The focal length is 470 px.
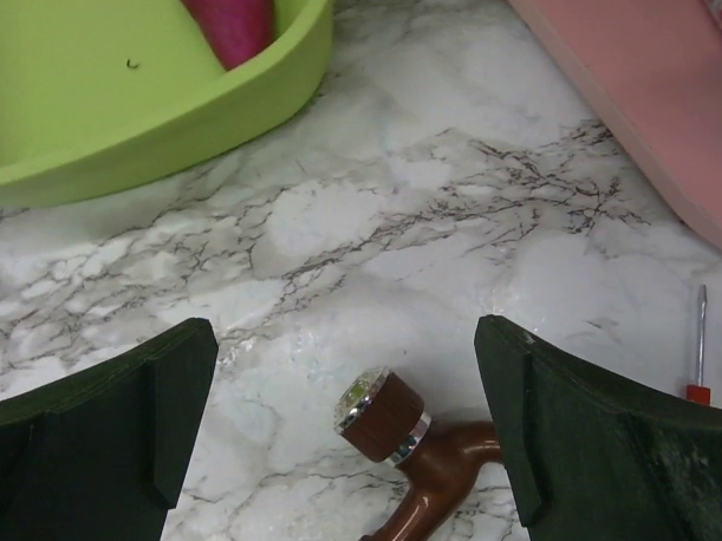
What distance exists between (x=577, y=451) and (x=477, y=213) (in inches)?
6.97

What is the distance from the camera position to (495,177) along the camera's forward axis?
0.809 feet

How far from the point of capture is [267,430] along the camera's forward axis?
0.244 meters

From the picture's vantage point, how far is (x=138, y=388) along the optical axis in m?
0.100

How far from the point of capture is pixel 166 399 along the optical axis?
11.3 cm

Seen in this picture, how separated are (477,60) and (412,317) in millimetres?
149

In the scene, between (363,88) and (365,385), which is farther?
(363,88)

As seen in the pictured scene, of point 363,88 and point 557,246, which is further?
point 363,88

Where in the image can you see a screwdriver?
(698, 393)

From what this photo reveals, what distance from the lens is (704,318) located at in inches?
8.48

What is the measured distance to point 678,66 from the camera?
21.3cm

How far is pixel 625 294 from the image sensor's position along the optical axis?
22.5 cm

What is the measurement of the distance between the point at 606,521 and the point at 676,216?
0.670 feet

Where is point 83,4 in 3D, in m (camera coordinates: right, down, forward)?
(-0.191, -0.183, 0.315)

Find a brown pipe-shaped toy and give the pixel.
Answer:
(420, 443)

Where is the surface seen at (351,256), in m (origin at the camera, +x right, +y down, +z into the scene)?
(-0.005, -0.007, 0.253)

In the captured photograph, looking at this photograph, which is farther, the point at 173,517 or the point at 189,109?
the point at 173,517

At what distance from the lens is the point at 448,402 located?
9.09 inches

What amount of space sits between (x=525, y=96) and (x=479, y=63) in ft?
0.107
